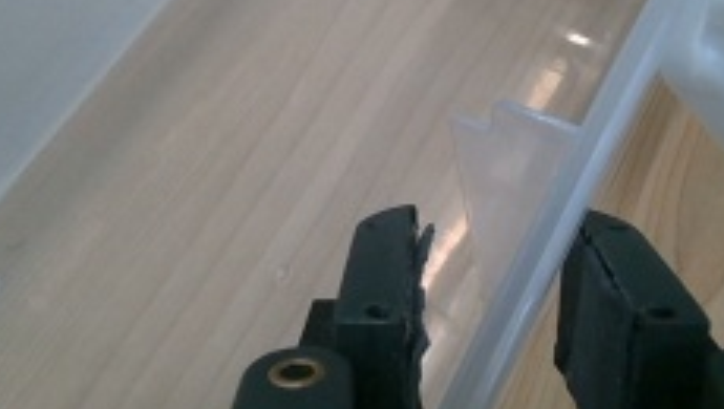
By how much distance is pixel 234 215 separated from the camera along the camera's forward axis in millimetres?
202

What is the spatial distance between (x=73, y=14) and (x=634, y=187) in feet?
0.65

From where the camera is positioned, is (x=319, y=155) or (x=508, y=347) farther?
(x=319, y=155)

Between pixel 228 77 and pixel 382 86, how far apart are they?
2.00 inches

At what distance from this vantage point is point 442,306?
0.18m

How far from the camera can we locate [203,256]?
0.653 ft

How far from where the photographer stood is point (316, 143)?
0.679 feet

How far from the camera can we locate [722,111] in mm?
105

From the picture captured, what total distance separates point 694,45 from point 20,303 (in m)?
0.19

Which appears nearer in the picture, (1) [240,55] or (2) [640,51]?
(2) [640,51]

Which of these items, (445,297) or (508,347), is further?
(445,297)

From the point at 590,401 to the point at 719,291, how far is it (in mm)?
103

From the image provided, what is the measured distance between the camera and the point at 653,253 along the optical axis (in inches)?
3.39

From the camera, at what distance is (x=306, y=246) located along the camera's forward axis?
19.4cm

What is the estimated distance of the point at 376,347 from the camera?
0.251 feet

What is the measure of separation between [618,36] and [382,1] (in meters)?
0.08

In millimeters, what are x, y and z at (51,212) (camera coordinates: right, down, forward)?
(-94, 3, 216)

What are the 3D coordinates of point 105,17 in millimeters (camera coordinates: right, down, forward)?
(-88, -64, 244)

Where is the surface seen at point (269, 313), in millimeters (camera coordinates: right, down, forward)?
(-25, 30, 188)

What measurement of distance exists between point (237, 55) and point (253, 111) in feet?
0.07

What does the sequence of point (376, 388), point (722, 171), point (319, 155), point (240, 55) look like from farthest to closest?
point (240, 55), point (319, 155), point (722, 171), point (376, 388)

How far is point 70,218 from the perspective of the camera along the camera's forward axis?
0.699ft

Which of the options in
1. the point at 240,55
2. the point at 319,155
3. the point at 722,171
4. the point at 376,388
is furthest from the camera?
the point at 240,55
